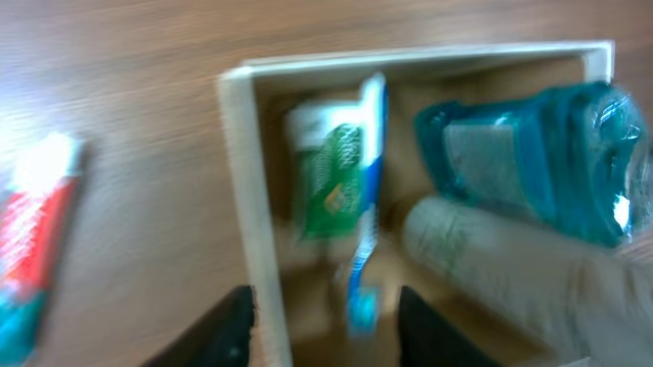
Looking down the gripper's axis, the fingertips are behind the toothpaste tube at (46, 171) by 10.3 centimeters.
